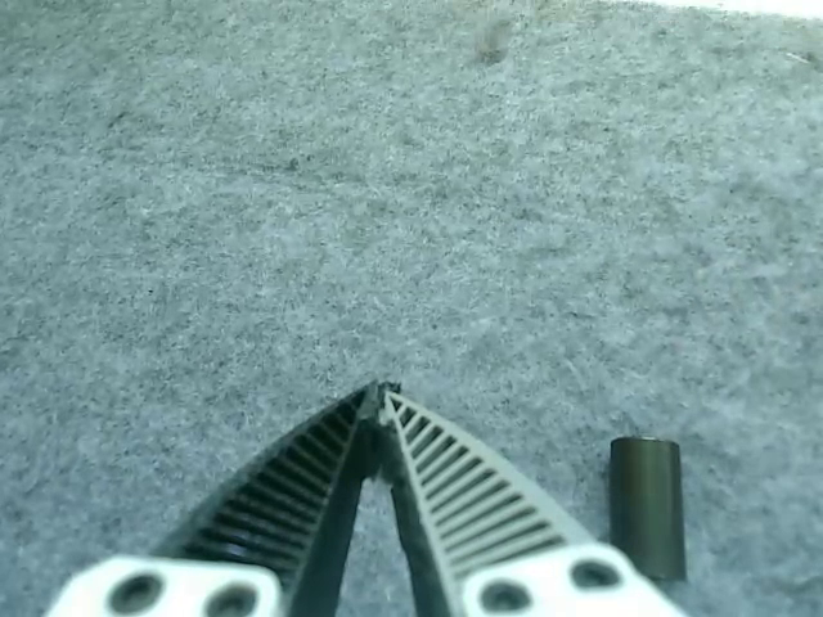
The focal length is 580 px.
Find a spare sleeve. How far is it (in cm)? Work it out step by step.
Location: (644, 508)
Endpoints: (610, 510), (683, 508)
Size in pixels = sqrt((683 - 610)**2 + (510 - 508)**2) = 73 px
True size ~ 1.8 cm
Depth = focal length * true size / size in pixels = 580 * 1.8 / 73 = 14.3 cm
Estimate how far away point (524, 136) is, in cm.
21.8
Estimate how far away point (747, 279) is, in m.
0.18
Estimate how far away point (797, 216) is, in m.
0.19
